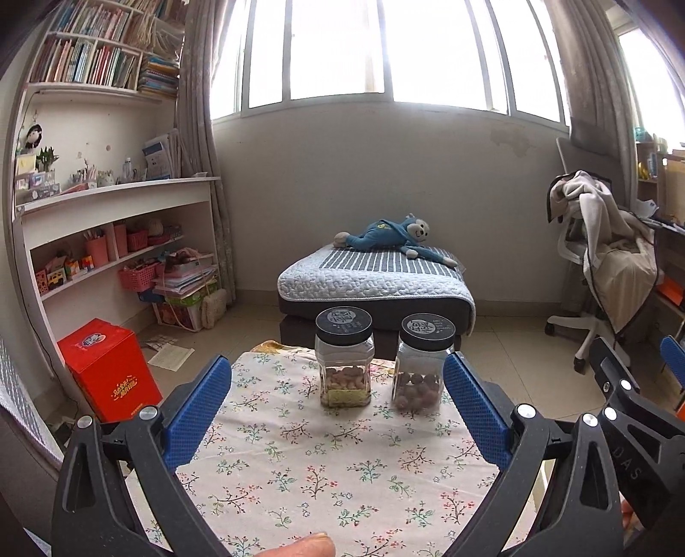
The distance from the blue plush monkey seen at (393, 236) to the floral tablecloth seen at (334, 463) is 80.4 cm.
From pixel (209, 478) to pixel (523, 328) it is 141.1 cm.
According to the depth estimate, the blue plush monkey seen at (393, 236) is 96.5 cm from the camera.
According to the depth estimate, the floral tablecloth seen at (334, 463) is 33.2 cm from the camera.
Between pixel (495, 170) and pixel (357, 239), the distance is 78.5 cm.
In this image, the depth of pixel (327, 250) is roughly 100.2 cm.
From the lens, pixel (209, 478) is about 28.3 cm away.
